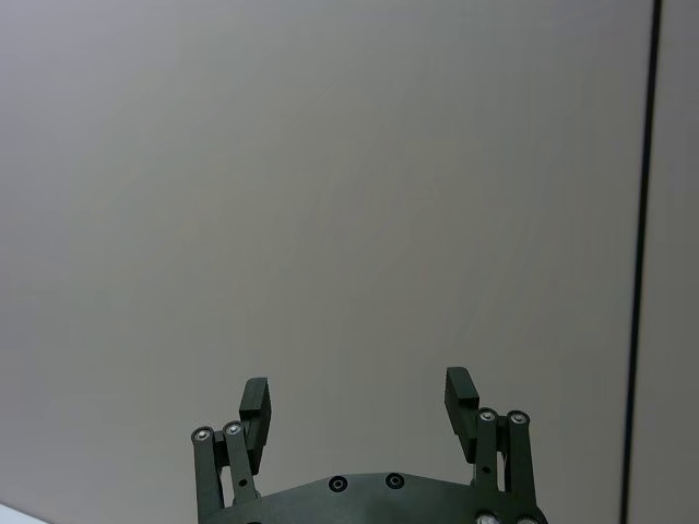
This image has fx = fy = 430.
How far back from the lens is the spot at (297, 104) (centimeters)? 31.2 centimeters.
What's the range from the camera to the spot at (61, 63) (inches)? 15.5 inches.
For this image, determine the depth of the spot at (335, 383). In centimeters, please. 33.3 centimeters.
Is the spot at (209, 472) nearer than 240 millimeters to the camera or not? Yep.
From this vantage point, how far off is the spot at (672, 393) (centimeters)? 24.8 centimeters.
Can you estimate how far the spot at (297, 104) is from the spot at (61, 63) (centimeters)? 25.2 centimeters.
